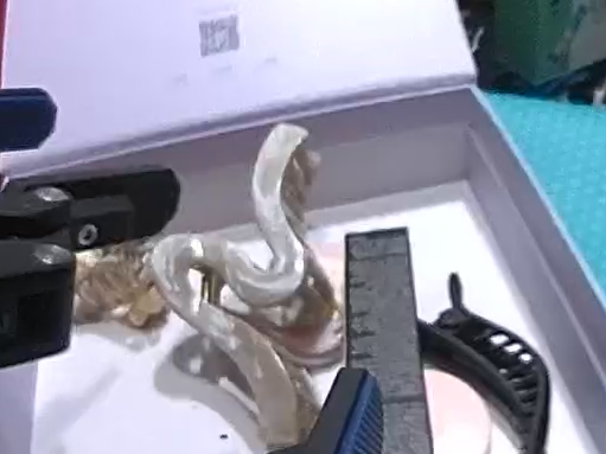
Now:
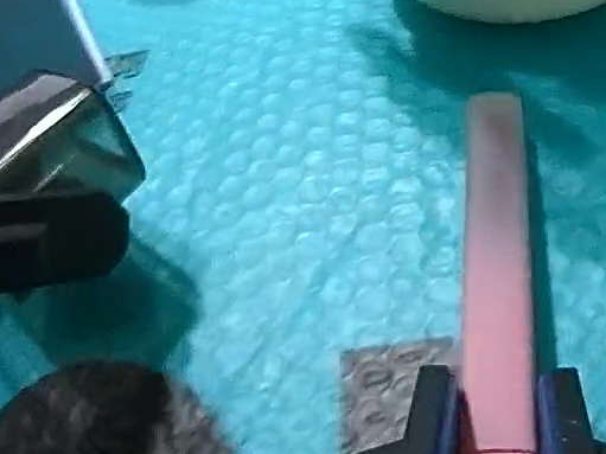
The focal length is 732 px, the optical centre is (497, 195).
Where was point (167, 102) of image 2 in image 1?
out of view
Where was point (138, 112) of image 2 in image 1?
out of view
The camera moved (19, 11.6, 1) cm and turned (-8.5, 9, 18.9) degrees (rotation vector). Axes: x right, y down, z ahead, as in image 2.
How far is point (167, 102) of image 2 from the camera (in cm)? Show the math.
Match in image 1: out of view, so can't triangulate
Depth by eye: about 21.0 cm
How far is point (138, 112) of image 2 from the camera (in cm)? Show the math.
Match in image 1: out of view, so can't triangulate
Depth by eye: about 20.8 cm
